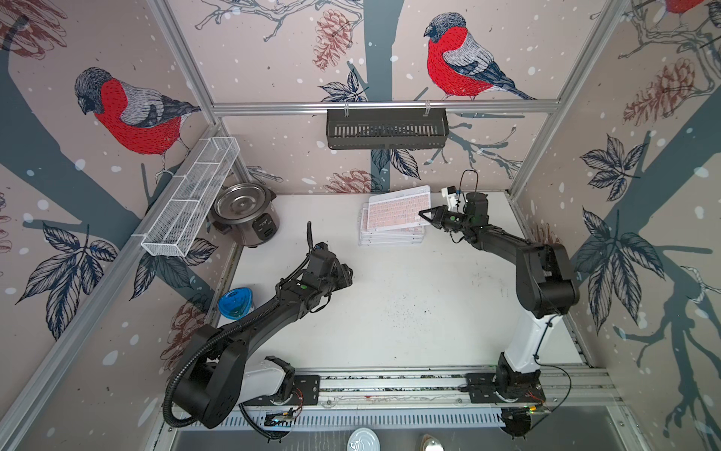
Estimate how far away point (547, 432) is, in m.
0.70
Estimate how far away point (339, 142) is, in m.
0.93
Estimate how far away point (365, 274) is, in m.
0.98
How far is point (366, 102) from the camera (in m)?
0.96
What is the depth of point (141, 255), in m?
0.64
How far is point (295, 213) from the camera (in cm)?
115.9
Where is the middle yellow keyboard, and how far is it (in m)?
(393, 240), 1.058 m
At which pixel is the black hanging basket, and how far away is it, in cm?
(346, 129), 95.7 cm
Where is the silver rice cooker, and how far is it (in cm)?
(246, 211), 101.7 cm
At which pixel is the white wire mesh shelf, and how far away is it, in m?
(185, 205), 0.773 m
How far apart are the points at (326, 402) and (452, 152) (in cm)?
97.4
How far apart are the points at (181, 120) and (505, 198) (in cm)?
126.4
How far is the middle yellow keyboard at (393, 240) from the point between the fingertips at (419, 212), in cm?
17.3
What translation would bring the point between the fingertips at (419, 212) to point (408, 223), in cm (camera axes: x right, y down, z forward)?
-3.6, 3.7, 1.8
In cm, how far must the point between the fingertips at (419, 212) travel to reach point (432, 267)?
21.4
